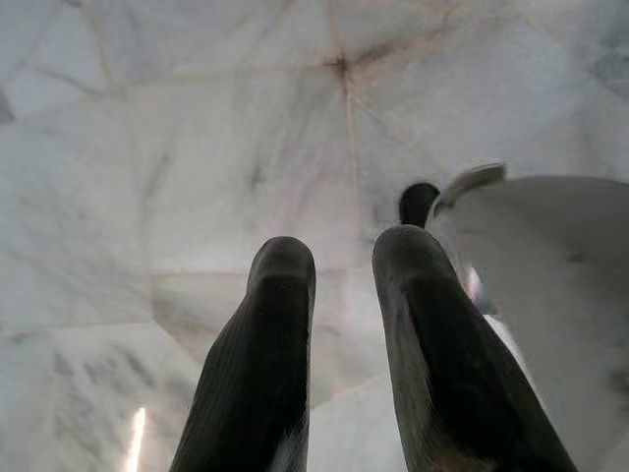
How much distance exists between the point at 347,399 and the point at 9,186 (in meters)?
0.723

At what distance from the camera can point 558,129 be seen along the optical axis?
57.6 cm

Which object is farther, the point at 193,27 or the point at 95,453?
the point at 95,453

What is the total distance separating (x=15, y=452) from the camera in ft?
2.691

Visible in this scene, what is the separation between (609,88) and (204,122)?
0.604m

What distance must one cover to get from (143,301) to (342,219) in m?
0.388

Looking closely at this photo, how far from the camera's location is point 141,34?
0.635 meters

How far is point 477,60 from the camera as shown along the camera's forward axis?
57.7 centimetres

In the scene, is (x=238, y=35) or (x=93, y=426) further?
(x=93, y=426)

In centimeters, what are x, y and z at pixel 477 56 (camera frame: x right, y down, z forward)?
(22.8, -26.1, 57.6)

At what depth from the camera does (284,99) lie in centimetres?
62.1

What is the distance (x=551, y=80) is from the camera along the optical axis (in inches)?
22.42

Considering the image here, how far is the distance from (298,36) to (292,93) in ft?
0.279

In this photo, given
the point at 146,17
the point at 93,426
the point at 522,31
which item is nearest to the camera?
the point at 522,31

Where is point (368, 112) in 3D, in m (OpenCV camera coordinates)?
(0.072, -0.188, 0.606)

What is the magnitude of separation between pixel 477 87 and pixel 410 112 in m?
0.101

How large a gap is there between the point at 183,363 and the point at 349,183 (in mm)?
437

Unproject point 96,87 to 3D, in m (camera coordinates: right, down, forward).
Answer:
(-0.378, -0.251, 0.663)

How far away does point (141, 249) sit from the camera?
699mm

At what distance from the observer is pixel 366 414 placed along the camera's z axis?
66.7 cm

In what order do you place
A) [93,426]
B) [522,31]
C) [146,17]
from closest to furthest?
[522,31]
[146,17]
[93,426]

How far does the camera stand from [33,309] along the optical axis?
757 millimetres

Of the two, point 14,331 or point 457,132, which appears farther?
point 14,331
